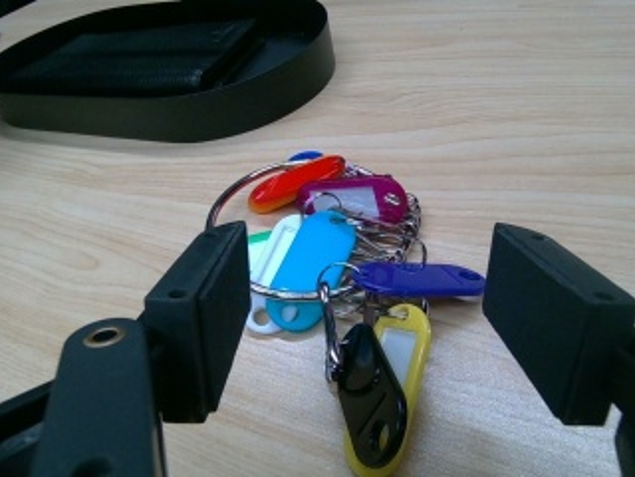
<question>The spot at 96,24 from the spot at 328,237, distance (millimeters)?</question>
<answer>around 382 mm</answer>
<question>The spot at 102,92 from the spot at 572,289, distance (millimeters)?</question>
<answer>around 329 mm</answer>
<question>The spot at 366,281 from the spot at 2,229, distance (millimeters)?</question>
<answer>around 212 mm</answer>
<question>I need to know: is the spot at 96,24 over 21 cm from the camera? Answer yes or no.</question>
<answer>yes</answer>
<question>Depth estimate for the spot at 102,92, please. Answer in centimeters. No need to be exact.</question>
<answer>around 31 cm</answer>
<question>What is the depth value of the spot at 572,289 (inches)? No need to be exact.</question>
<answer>around 3 in</answer>
